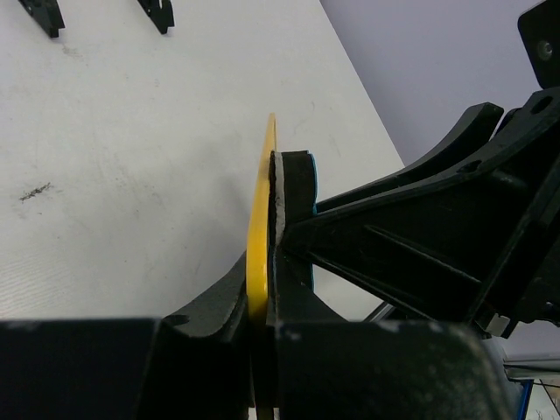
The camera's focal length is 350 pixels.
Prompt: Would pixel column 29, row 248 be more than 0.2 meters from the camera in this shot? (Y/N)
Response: Y

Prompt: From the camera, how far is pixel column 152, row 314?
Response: 0.325 meters

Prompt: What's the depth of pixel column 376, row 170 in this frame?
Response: 0.693 meters

